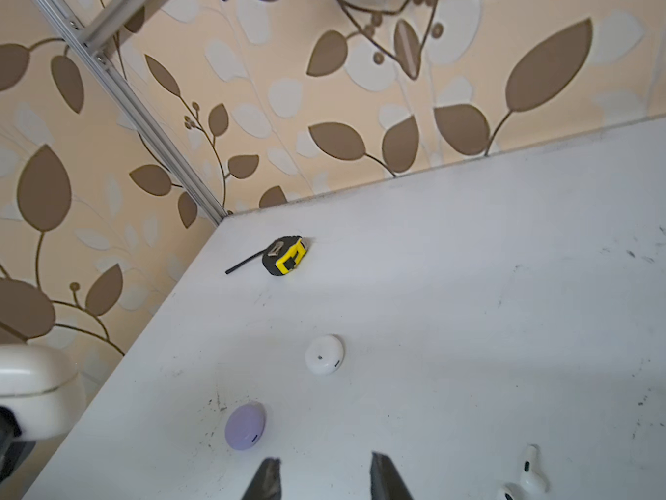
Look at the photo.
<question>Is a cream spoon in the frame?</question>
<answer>No</answer>
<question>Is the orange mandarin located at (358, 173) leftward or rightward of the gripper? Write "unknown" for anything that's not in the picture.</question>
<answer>unknown</answer>
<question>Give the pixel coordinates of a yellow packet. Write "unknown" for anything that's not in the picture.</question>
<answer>unknown</answer>
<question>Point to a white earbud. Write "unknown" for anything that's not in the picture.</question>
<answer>(533, 475)</answer>
